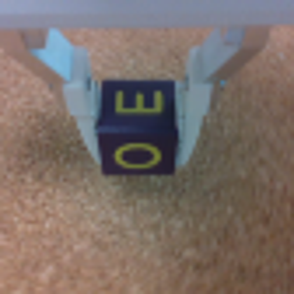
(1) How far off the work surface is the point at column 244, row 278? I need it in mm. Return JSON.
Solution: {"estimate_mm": 0}
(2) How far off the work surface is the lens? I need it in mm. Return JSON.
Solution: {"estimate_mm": 193}
